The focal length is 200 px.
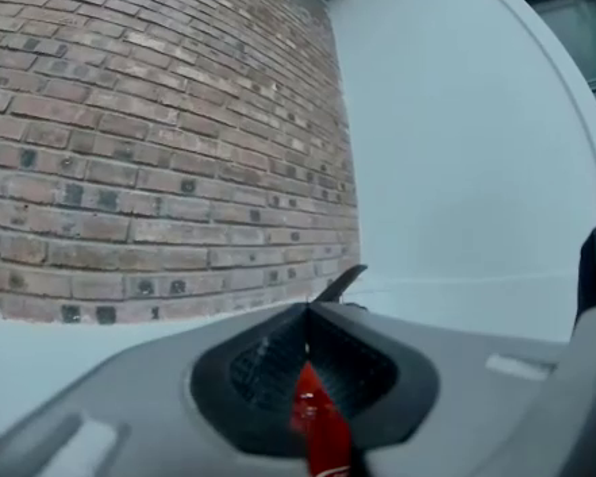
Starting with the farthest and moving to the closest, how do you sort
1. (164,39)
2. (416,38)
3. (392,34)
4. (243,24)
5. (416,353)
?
(392,34)
(416,38)
(243,24)
(164,39)
(416,353)

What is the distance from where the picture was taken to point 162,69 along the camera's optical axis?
0.363 m

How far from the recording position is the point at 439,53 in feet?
1.958

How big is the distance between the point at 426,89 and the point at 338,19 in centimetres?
99.1

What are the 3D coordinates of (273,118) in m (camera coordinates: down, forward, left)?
(-0.413, 0.622, 0.084)

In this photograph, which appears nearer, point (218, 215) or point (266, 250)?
point (218, 215)

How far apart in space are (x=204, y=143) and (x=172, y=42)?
0.344 meters

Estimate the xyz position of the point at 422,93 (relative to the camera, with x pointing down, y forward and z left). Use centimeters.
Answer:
(-63.5, 69.7, -57.6)

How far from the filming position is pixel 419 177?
0.753 m

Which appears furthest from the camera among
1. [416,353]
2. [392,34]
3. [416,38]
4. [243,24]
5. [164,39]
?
[392,34]

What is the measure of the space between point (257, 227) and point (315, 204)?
0.269m

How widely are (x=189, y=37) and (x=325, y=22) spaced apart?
115.5 centimetres

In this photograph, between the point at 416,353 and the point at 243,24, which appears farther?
the point at 243,24

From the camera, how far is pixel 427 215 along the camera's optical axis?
739 mm

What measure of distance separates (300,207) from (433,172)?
22.16 inches

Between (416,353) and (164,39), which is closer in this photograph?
(416,353)

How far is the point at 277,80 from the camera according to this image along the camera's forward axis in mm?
637

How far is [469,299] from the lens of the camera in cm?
62.7

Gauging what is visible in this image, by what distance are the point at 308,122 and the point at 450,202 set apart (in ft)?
2.142

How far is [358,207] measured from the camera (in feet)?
3.132

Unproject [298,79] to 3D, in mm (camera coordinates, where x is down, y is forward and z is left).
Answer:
(-684, 716, -2)

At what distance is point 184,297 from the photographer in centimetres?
43.2

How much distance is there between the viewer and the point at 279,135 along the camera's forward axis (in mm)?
637
